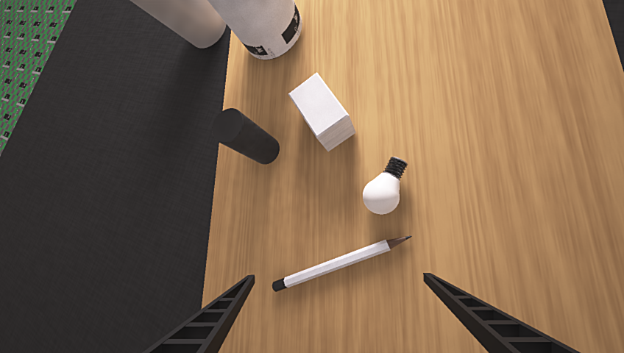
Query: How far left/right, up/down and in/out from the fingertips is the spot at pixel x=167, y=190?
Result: 176mm left, then 37mm up, then 133mm forward.
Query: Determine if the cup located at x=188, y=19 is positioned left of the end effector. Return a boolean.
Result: True
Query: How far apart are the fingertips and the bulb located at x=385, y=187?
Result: ~71mm.
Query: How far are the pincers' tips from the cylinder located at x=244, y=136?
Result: ~118mm.
